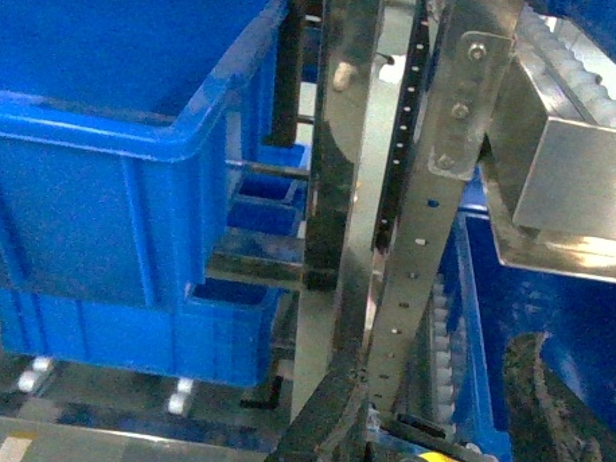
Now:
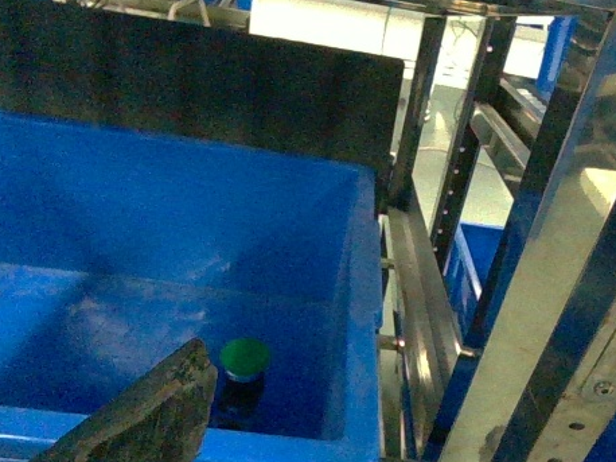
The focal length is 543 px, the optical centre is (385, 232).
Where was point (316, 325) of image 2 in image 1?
hidden
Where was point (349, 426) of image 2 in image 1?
[178, 116]
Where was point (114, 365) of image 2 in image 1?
hidden
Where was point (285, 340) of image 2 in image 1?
hidden
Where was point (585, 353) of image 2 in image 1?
[423, 123]
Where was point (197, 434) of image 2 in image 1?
on the gripper
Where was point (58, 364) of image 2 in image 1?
hidden
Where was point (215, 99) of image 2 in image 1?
out of view
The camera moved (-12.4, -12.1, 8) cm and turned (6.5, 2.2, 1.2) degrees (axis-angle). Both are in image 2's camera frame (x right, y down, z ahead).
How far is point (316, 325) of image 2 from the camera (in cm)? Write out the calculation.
In image 1: hidden, so can't triangulate
Depth ≈ 56.8 cm
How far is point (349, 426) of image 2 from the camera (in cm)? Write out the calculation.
In image 1: (178, 116)
Lens distortion: small
Corrected for the turn = (178, 116) rotated by (-6.5, -2.2, -1.2) degrees = (156, 182)
Disparity in y = 182 - 426 = -244 px
Pixels from centre = 182 - 232 = -50 px
Depth = (focal length × move down - pixels from centre × move ahead) / disparity = (543 × (-12.1) - (-50) × 8) / (-244) = (-6570.3 - (-400)) / (-244) = -6170.3 / (-244) = 25.3 cm
